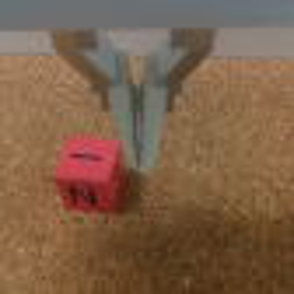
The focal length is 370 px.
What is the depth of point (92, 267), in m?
0.22
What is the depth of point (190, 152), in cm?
27.5
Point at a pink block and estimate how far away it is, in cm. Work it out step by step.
Position in the image: (89, 173)
Edge pixels: (89, 138), (89, 208)
Apparent span = 208 − 138 = 70 px
Real span ≈ 4.4 cm
Depth = focal length × real span ÷ apparent span = 370 × 4.4 ÷ 70 = 23.3 cm
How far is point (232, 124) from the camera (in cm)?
29.2
